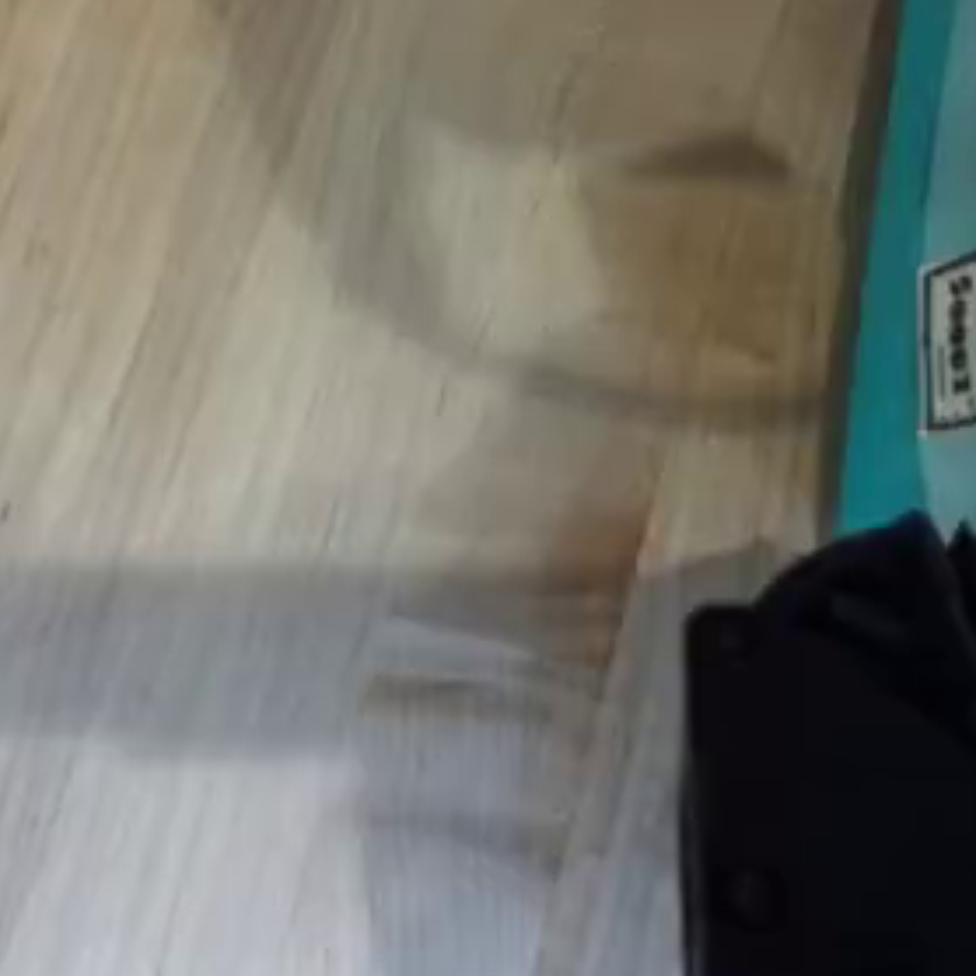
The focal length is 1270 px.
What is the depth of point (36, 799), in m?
0.226
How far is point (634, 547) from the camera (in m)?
0.262
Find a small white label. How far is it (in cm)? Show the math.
Position in the image: (956, 281)
Opposite edges: (954, 261), (961, 426)
Size in the image = √((961 - 954)² + (426 - 261)²) = 165 px
Real size ≈ 3.2 cm
Distance = focal length · real size / size in the image = 1270 · 3.2 / 165 = 24.6 cm
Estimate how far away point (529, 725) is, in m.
0.250
